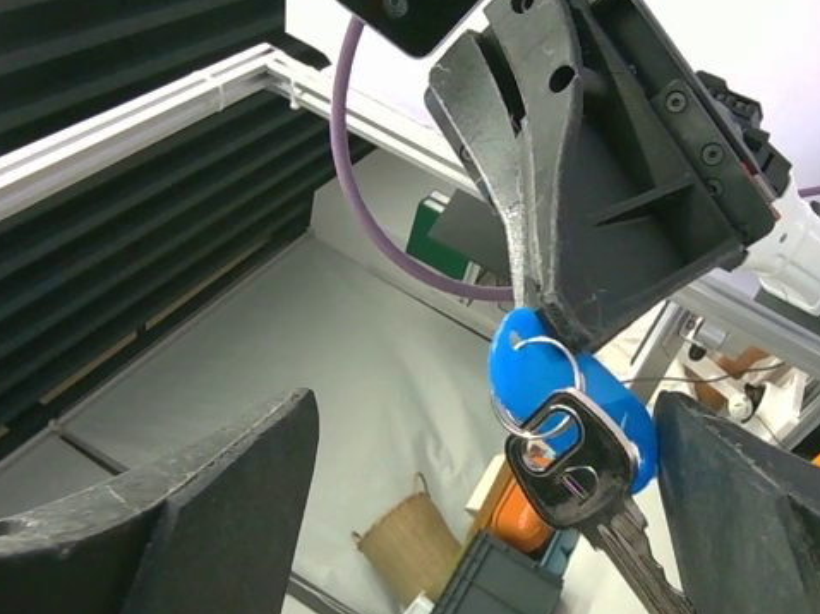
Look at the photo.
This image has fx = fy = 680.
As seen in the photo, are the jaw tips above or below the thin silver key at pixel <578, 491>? Above.
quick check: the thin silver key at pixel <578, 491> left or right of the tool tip Right.
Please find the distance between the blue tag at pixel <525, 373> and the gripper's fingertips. 3 centimeters.
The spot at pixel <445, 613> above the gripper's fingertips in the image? No.
